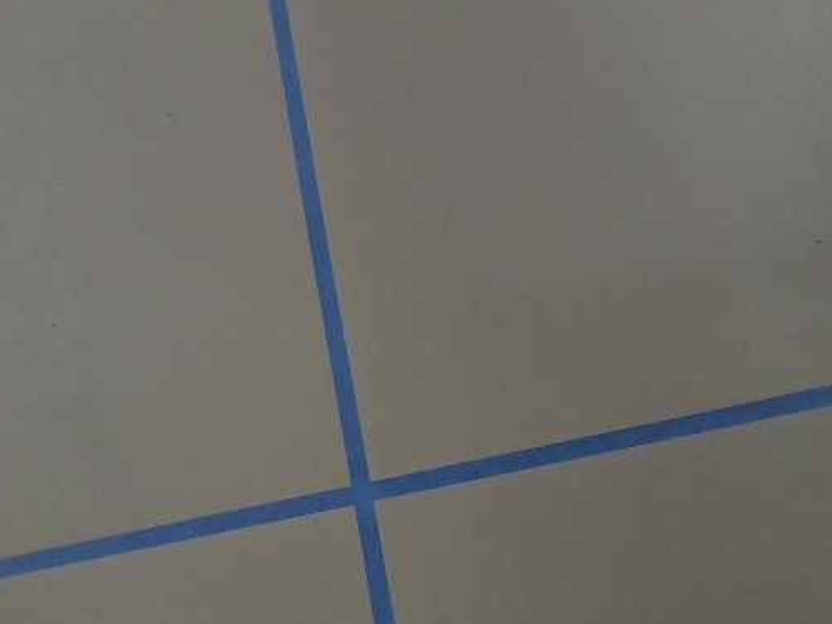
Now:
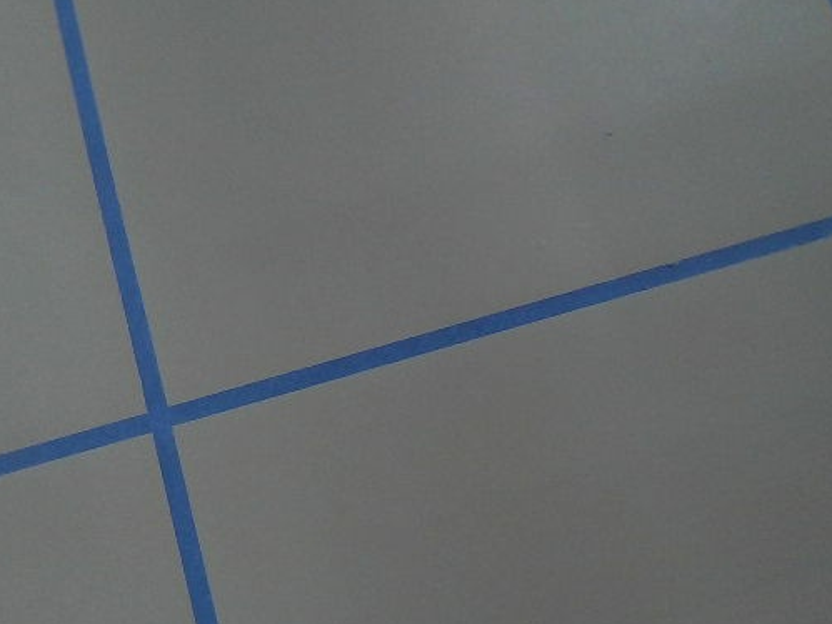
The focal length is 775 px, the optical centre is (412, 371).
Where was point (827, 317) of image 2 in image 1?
out of view
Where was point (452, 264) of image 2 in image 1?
[656, 361]
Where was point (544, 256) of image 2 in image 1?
[750, 358]
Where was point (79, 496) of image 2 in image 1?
[282, 562]
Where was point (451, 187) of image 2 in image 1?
[656, 285]
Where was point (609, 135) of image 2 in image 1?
[820, 242]
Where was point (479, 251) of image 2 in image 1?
[683, 349]
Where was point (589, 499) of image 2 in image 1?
[793, 612]
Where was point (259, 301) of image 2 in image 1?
[462, 385]
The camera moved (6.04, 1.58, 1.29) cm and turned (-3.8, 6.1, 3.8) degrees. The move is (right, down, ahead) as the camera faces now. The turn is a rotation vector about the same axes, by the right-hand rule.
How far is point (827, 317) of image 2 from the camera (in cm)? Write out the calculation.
Same point in image 1: out of view, so can't triangulate
Depth by eye ≈ 39.0 cm
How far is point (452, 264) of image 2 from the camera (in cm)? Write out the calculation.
Same point in image 1: (656, 361)
Lens distortion: small
With the camera's turn undone = (656, 361) rotated by (3.8, -6.1, -3.8) degrees = (566, 297)
Parallax in x = 566 - 452 = 114 px
Pixels from centre = 566 - 412 = 154 px
Depth = (focal length × move right - pixels from centre × move ahead) / parallax = (775 × 6.04 - 154 × 1.29) / 114 = (4681 - 198.66) / 114 = 4482.34 / 114 = 39.3 cm
